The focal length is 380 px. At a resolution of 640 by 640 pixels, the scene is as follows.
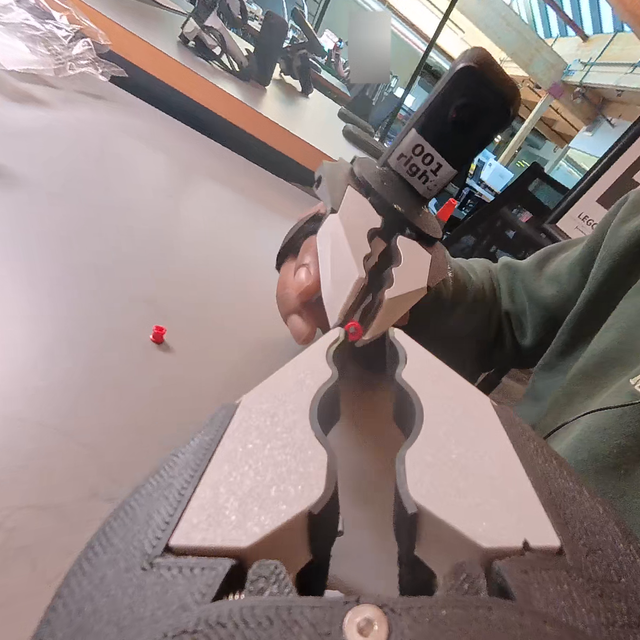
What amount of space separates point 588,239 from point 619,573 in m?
0.380

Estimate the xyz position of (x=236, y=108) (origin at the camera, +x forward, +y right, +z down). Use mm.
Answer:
(598, -110, -287)

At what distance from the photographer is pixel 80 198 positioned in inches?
12.99

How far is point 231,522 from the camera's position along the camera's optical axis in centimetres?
6.6

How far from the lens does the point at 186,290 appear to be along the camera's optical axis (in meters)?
0.297

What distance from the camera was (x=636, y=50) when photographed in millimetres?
4685

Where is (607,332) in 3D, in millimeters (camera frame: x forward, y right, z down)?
(277, 228, 11)

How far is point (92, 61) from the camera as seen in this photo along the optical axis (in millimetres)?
504

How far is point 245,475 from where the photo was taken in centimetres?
7.5

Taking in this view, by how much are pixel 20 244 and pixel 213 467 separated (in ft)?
0.808

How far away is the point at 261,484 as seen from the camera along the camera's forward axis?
0.073 metres

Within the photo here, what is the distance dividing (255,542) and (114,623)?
0.021 meters

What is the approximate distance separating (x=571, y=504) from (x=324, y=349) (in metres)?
0.075

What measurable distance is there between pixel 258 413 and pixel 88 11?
2.166 ft

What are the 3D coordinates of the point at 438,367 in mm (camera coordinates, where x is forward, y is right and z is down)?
(106, 34, 14)

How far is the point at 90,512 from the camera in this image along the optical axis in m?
0.153

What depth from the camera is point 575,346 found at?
31.9 centimetres

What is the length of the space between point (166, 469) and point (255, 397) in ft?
0.088
